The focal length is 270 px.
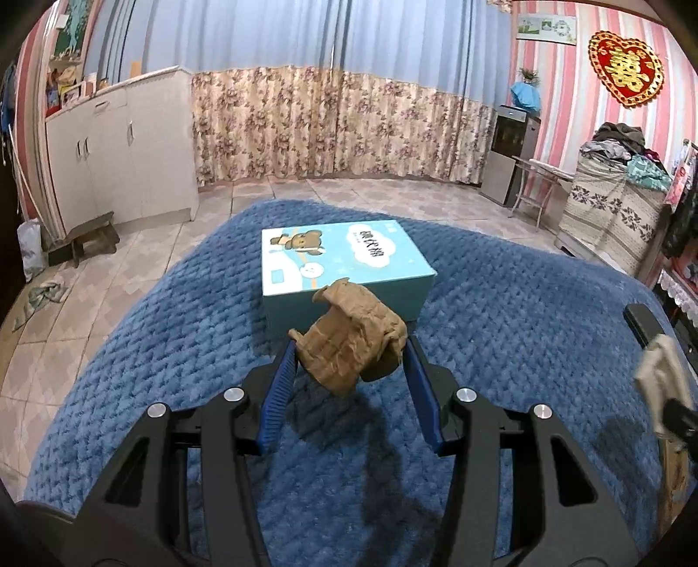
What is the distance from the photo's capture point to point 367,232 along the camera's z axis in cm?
19.7

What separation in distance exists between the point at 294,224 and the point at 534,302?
267mm

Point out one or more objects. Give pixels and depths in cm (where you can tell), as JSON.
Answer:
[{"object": "crumpled brown paper wad", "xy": [354, 345], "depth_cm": 10.7}, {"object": "tiled floor", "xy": [144, 257], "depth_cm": 109.1}, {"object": "small stool", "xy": [92, 234]}, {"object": "blue blanket", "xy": [502, 314], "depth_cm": 20.4}, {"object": "mask", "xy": [663, 375]}]

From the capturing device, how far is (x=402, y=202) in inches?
76.34

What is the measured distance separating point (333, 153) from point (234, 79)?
1036mm

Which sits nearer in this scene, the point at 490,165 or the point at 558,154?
the point at 558,154

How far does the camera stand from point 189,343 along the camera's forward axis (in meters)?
0.15

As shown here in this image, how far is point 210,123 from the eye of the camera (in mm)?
1585

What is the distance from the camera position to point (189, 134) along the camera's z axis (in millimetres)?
1276

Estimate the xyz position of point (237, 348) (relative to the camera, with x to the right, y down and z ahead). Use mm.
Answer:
(-70, 45, 157)

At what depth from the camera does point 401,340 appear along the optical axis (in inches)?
4.30

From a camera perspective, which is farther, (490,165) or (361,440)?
(490,165)

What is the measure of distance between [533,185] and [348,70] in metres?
1.96

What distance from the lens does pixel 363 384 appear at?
5.87 inches

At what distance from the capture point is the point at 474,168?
252.6 centimetres

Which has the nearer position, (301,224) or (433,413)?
(433,413)

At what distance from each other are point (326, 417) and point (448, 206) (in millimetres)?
2164

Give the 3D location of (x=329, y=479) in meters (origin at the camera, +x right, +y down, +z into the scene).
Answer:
(-0.009, 0.096, 0.102)
